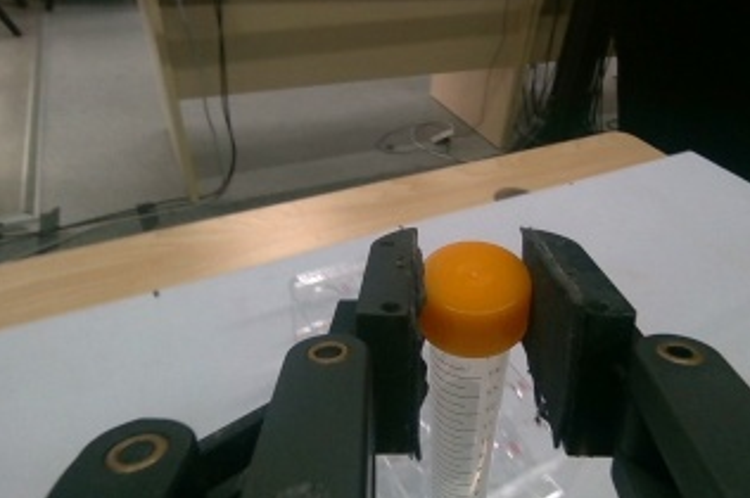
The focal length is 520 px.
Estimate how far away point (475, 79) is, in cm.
196.4
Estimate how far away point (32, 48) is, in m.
2.527
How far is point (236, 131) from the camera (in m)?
1.974
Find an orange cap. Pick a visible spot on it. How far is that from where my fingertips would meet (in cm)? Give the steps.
Where the fingertips would meet: at (460, 299), depth ≈ 11.4 cm
Orange cap: at (475, 314), depth ≈ 8.4 cm
Forward = object depth − fingertip depth = 8.4 − 11.4 = -3.0 cm
Right of the fingertips ≈ 0.0 cm
Down from the fingertips ≈ 0.1 cm
Straight-line distance = √(forward² + right² + down²) = √((-3.0)² + 0.0² + 0.1²) = 3.0 cm
